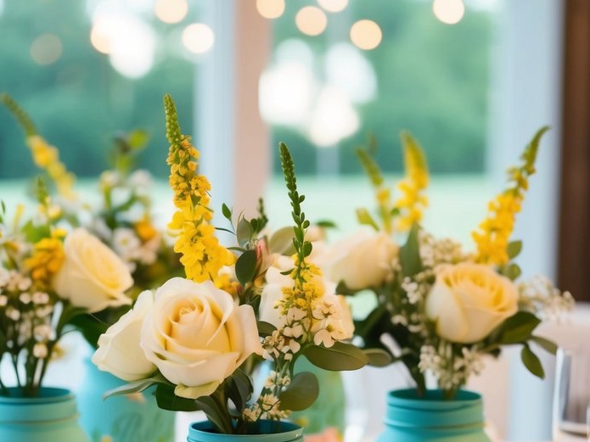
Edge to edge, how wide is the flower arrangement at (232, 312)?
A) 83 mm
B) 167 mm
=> B)
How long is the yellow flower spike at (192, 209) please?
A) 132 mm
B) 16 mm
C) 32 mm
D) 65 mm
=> A)
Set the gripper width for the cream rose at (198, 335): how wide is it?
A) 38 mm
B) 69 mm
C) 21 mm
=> B)
